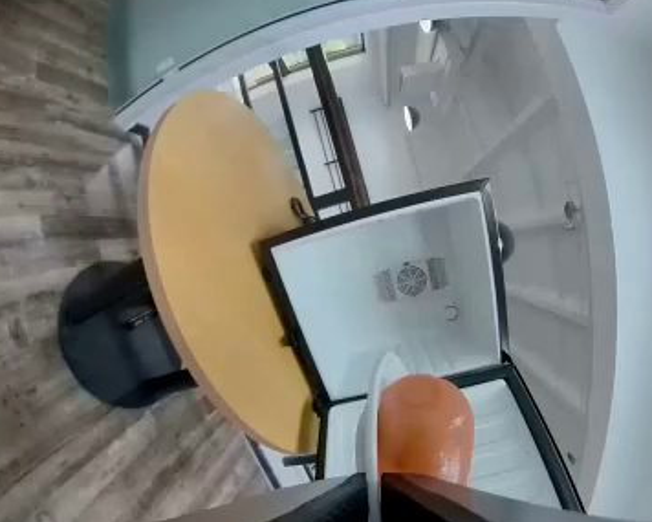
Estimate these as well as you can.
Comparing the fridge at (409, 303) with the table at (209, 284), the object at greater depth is the fridge.
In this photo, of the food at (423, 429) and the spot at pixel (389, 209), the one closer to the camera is the food at (423, 429).
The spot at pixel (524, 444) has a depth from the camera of 33 cm.
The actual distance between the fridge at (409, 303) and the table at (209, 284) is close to 53 cm.
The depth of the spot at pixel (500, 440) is 36 cm.
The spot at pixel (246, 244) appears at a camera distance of 61 cm.
